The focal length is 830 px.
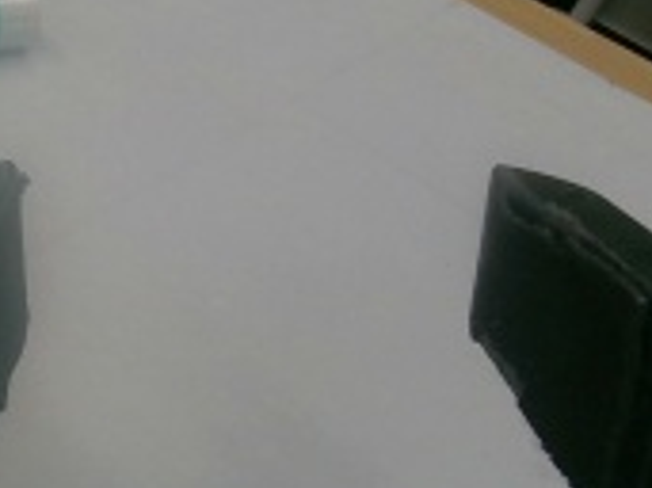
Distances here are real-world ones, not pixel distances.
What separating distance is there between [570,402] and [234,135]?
0.647ft

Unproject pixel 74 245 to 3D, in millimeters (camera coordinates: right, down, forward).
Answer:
(-67, 1, 213)

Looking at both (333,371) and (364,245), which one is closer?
(333,371)

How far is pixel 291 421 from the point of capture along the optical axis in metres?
0.20

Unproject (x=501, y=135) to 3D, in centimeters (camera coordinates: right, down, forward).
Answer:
(6.5, -4.2, 33.0)

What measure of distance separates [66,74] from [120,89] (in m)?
0.02

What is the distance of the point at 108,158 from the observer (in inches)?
9.55

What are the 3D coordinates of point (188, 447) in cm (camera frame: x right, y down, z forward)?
(-3.1, 4.5, 18.4)

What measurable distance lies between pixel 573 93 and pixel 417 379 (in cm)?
20.1

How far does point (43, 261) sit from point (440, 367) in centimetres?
10.8

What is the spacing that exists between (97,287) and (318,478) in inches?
2.80

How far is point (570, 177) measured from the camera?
1.065 ft

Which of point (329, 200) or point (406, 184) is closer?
point (329, 200)

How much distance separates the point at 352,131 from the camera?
11.74 inches

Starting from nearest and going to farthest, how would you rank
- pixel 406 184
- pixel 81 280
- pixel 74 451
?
pixel 74 451 → pixel 81 280 → pixel 406 184

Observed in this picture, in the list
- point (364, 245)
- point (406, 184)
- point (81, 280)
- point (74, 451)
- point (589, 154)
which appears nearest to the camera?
point (74, 451)

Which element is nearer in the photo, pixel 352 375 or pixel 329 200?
pixel 352 375

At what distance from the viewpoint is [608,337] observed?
0.08 meters

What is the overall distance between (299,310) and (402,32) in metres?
0.18

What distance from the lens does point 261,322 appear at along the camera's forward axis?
218 millimetres

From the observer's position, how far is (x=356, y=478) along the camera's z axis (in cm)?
19.5

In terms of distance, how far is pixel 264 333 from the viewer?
216 mm

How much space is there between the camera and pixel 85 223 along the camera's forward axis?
0.22 meters
